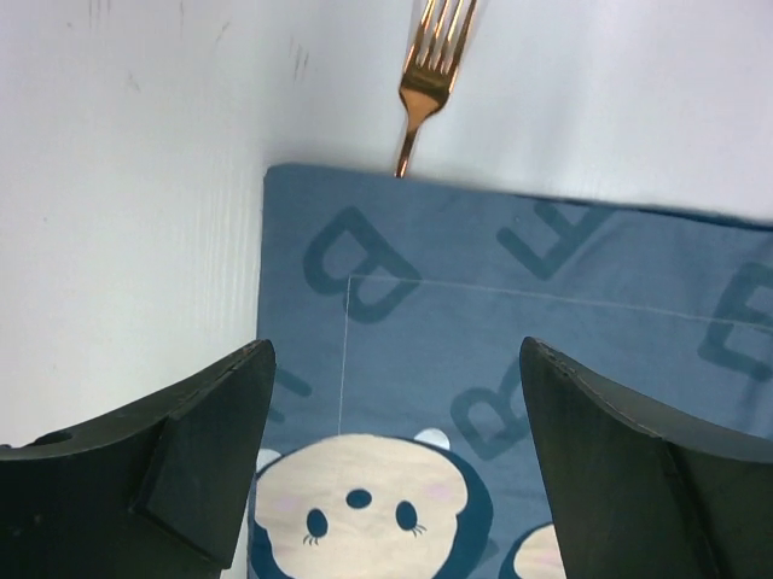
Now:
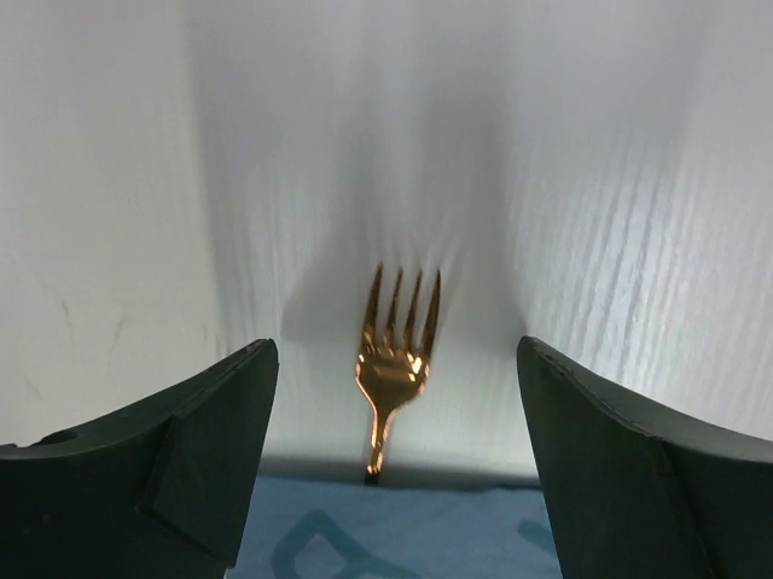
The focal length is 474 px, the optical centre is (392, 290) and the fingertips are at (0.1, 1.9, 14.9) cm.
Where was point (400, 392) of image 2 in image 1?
[428, 106]
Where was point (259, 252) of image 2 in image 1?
out of view
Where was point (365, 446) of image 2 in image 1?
[395, 154]
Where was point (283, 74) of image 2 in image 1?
out of view
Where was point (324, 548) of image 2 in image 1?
[350, 242]
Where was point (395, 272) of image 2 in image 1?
[442, 2]
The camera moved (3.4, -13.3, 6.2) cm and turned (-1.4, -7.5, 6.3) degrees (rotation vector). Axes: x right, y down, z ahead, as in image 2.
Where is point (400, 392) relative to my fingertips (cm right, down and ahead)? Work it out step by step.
In image 1: (428, 106)
Lens distortion: small
Corrected for the turn = (428, 106) rotated by (1.4, 7.5, -6.3) degrees = (470, 83)
Parallax in y = 83 − 392 = -309 px
Pixels from centre = 83 − 290 = -207 px
Depth = (focal length × move down − pixels from centre × move ahead) / parallax = (474 × (-13.3) − (-207) × 6.2) / (-309) = (-6304.2 − (-1283.4)) / (-309) = -5020.8 / (-309) = 16.2 cm
Right of the camera = (x − centre x) × depth / focal length = (400 − 392) × 16.2 / 474 = 0.3 cm
Down from the camera = (y − centre y) × depth / focal length = (392 − 290) × 16.2 / 474 = 3.5 cm
Offset = (right, down, depth) − fingertips = (0.3, 3.5, 16.2) − (0.1, 1.9, 14.9) = (0.2, 1.6, 1.3) cm
Between the fingers? no
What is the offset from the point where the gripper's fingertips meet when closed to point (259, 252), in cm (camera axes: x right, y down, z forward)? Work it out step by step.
In image 1: out of view, so can't triangulate
Estimated depth ≈ 14.9 cm
Right of the camera = (x − centre x) × depth / focal length = (259 − 392) × 14.9 / 474 = -4.2 cm
Down from the camera = (y − centre y) × depth / focal length = (252 − 290) × 14.9 / 474 = -1.2 cm
Offset = (right, down, depth) − fingertips = (-4.2, -1.2, 14.9) − (0.1, 1.9, 14.9) = (-4.3, -3.1, 0.0) cm
Between the fingers? no
